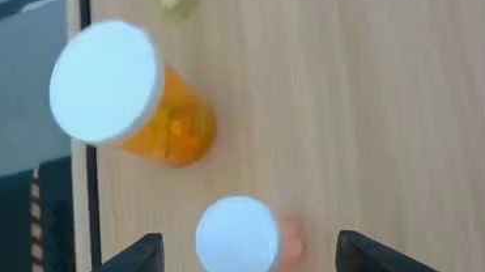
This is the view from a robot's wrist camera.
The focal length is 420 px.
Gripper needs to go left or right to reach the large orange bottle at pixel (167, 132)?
left
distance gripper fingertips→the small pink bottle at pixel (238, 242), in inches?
0.7
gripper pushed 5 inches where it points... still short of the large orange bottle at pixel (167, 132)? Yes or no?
no
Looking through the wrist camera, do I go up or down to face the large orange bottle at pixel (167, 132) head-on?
up
